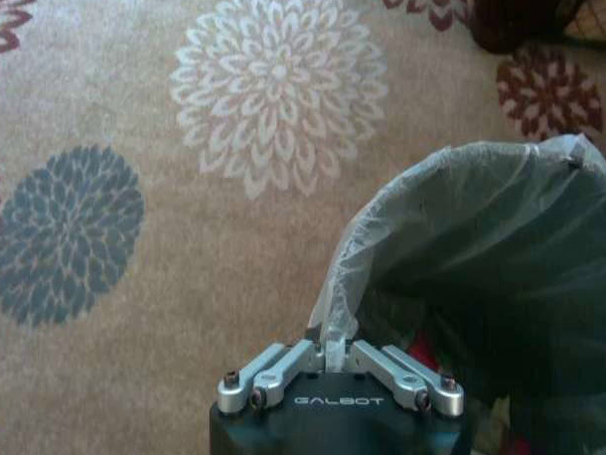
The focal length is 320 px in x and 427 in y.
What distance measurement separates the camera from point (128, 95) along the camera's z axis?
65.1 centimetres

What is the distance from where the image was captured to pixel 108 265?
1.777ft

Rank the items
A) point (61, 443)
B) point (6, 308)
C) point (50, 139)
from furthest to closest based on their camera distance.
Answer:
point (50, 139) → point (6, 308) → point (61, 443)

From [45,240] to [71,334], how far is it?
0.141m

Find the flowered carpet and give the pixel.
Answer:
[138,185]

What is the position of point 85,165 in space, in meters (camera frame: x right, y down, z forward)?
(-0.401, -0.086, 0.603)

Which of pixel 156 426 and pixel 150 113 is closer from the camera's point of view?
pixel 156 426

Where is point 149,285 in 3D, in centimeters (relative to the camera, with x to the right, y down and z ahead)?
(-25.0, 7.1, 53.2)

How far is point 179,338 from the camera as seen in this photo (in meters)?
0.506

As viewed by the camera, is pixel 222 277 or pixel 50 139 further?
pixel 50 139

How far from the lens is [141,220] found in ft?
1.861

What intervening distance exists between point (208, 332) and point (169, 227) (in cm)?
15.7

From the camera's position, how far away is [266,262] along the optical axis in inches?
21.63

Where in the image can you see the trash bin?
(507, 276)

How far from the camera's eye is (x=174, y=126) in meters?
0.632

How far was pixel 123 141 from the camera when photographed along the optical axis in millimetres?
619

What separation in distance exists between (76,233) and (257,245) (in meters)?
0.310

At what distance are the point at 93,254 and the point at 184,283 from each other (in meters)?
0.161

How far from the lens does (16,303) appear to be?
52.2cm
